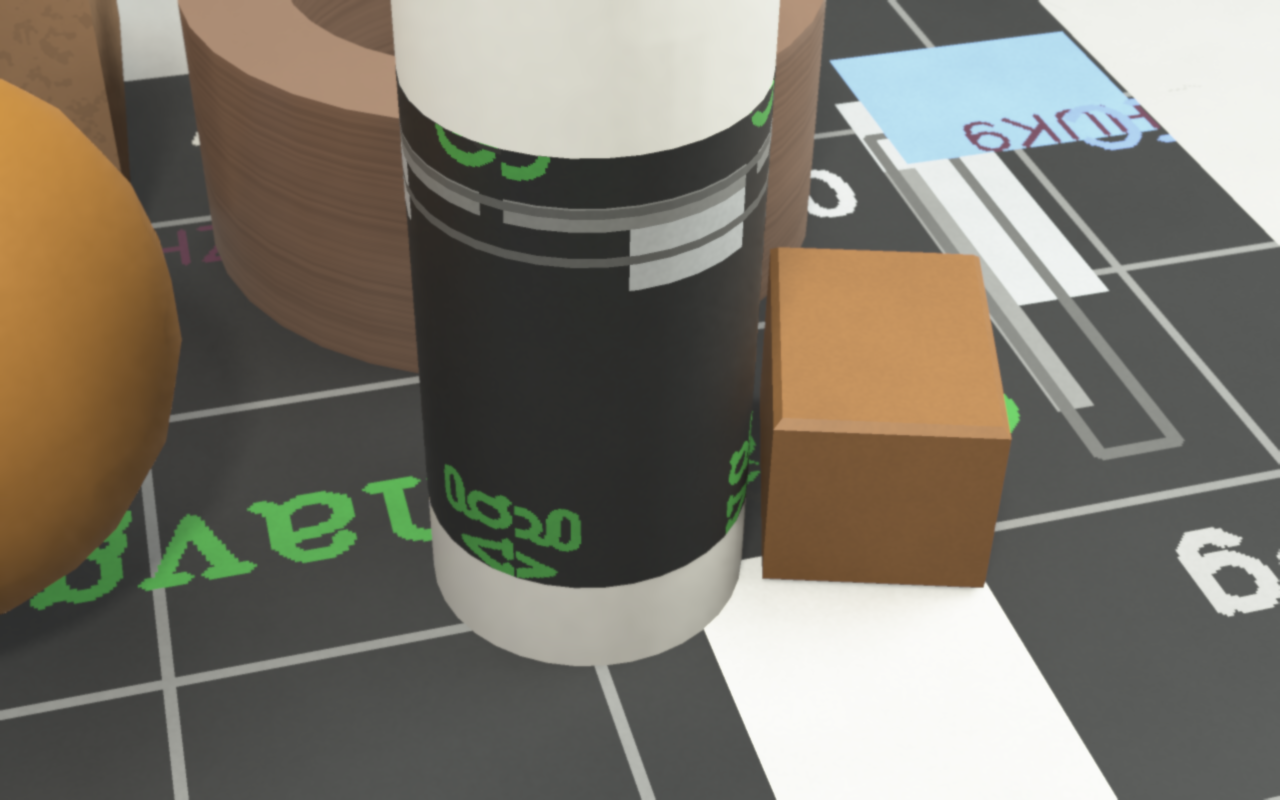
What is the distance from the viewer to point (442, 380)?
0.231 m

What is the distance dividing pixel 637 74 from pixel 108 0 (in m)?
0.200

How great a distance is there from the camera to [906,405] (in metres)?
0.249

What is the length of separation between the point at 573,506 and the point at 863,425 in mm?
42

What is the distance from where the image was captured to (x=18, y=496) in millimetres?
221

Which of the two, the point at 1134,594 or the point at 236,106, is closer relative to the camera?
the point at 1134,594

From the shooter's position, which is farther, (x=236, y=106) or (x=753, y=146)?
(x=236, y=106)

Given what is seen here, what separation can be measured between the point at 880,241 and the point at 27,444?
168mm

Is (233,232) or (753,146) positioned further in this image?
(233,232)

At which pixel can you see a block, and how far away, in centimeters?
(879, 419), 24.7 centimeters

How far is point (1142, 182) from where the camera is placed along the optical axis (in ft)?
1.155

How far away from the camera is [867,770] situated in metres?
0.238

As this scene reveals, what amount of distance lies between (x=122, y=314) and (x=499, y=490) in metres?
0.052

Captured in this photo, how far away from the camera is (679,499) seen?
237mm

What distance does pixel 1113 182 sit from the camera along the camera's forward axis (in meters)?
0.352

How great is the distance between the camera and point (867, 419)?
24.6 cm

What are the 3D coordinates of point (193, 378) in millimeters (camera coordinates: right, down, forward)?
(-73, -4, 300)

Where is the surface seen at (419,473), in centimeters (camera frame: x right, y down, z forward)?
(-3.4, 1.1, 28.2)
